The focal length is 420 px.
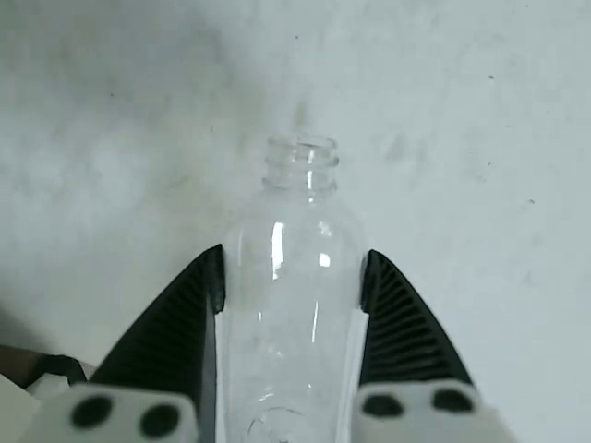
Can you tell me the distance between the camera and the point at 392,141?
18.1 centimetres

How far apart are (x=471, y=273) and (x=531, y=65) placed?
9.9cm

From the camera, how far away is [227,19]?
0.156 m

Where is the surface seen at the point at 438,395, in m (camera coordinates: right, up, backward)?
(0.025, -0.032, -0.078)

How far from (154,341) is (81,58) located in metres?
0.115

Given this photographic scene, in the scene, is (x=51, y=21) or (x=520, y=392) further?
(x=520, y=392)

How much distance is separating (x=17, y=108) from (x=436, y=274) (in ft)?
0.630

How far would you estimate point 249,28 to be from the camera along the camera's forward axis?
6.23 inches

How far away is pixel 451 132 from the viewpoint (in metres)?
0.184

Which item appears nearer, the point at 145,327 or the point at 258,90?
the point at 145,327

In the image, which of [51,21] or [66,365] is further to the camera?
[66,365]

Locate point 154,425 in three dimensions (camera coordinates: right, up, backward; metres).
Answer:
(-0.025, -0.034, -0.070)

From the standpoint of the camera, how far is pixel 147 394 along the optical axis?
0.251 ft

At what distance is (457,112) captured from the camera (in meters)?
0.182

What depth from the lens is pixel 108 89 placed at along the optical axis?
0.157 m

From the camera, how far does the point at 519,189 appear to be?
198mm

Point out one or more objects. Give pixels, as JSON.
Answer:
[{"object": "clear bottle", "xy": [291, 305]}]

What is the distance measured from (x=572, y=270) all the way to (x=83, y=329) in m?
0.242
